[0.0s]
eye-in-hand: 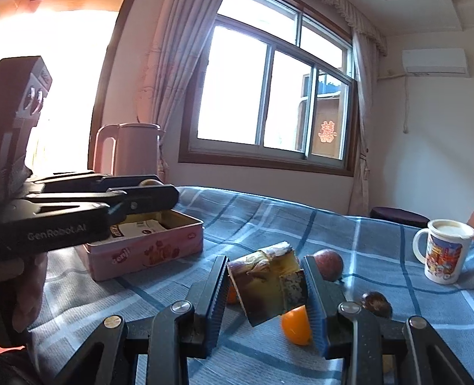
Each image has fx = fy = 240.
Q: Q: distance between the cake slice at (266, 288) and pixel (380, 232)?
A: 43.9 centimetres
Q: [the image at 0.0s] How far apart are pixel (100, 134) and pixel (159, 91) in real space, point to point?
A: 71.0 centimetres
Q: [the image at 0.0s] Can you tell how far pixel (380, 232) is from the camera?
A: 41.5 centimetres
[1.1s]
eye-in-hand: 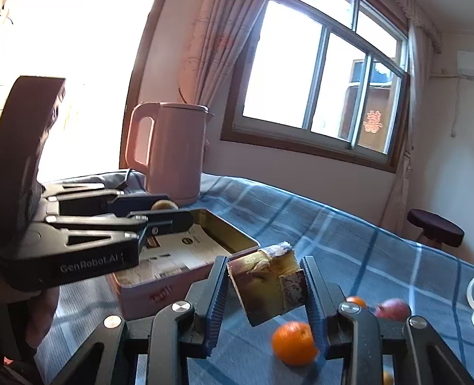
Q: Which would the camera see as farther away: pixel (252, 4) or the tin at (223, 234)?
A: pixel (252, 4)
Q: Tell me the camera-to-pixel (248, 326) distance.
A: 22.2 centimetres
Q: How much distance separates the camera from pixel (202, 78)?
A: 104.9 centimetres
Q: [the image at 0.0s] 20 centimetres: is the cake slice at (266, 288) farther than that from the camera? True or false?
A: false
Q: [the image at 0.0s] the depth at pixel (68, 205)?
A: 10.1 centimetres
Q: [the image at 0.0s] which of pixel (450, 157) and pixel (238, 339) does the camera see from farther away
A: pixel (450, 157)
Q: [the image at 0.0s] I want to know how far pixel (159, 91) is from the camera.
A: 112.9 centimetres
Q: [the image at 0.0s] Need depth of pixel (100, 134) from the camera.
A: 53.5 centimetres
